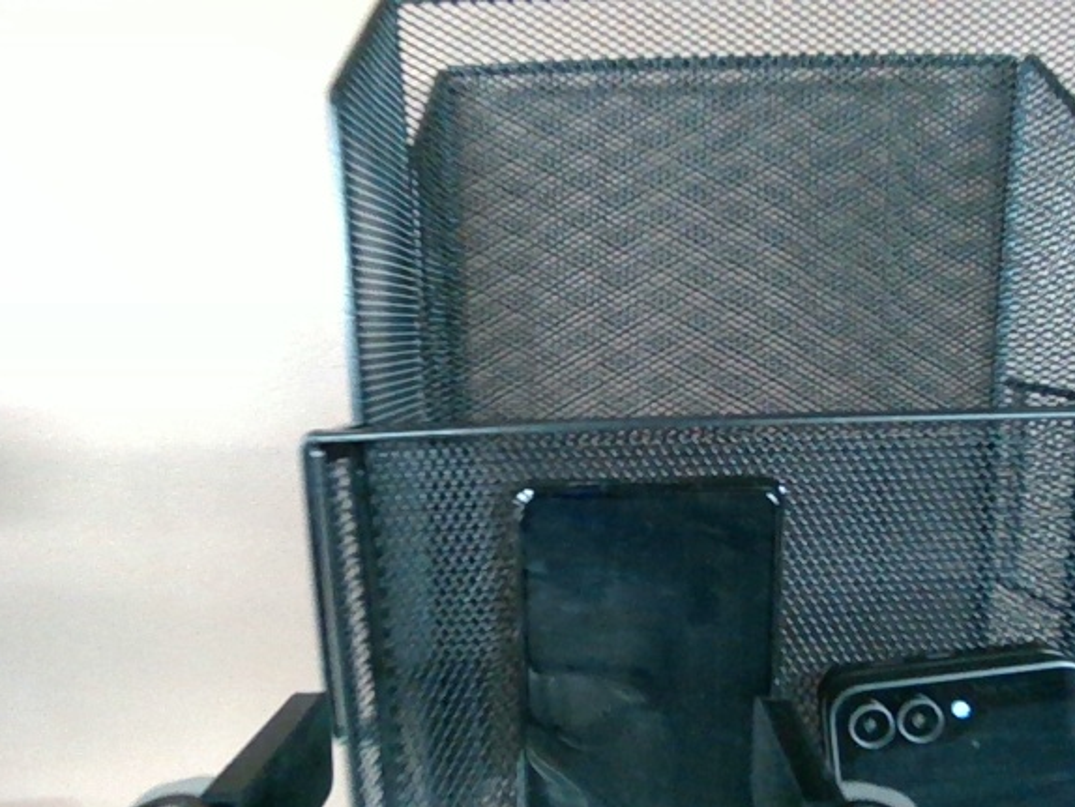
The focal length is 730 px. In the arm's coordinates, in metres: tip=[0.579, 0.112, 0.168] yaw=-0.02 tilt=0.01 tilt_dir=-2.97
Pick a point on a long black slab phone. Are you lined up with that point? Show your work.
Long black slab phone: pixel (639, 674)
Going straight down, the gripper lands at: (557, 652)
Offset right in the image ~ 0.022 m
Offset up in the image ~ -0.007 m
Image right, in the arm's axes = (cos(yaw), sin(yaw)) = (cos(-0.02), sin(-0.02)) = (1.000, -0.020)
Image up, in the arm's axes = (-sin(yaw), cos(yaw)) = (0.020, 1.000)
Move = offset right * image right + offset up * image up = 0.022 * (1.000, -0.020) + (-0.007) * (0.020, 1.000) = (0.022, -0.007) m
New position = tip + move = (0.579, 0.112) + (0.022, -0.007) = (0.601, 0.105) m
Distance to move = sqrt(0.022**2 + (-0.007)**2) = 0.023 m
Lined up (within 0.02 m)? 0.023 >= 0.02, so no
